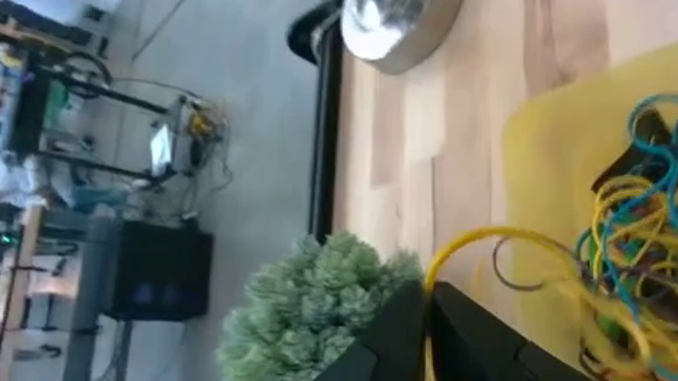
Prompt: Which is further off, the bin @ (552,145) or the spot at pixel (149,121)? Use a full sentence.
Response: Of the bin @ (552,145) and the spot at pixel (149,121), the one farther from the camera is the spot at pixel (149,121).

